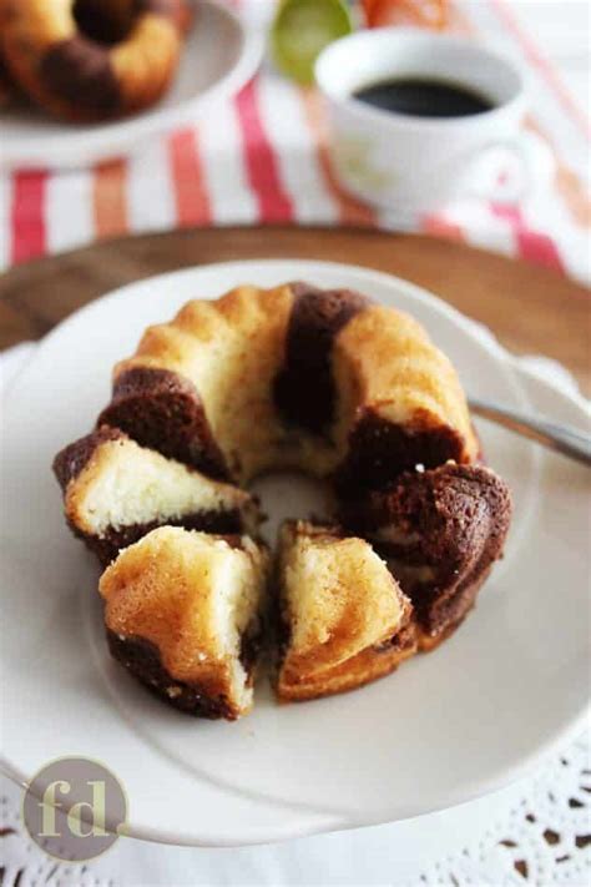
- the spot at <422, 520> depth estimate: 41 centimeters
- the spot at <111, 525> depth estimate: 41 centimeters
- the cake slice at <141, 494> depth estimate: 42 centimeters
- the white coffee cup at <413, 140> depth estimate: 56 centimeters
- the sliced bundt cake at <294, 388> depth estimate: 47 centimeters
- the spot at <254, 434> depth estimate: 47 centimeters
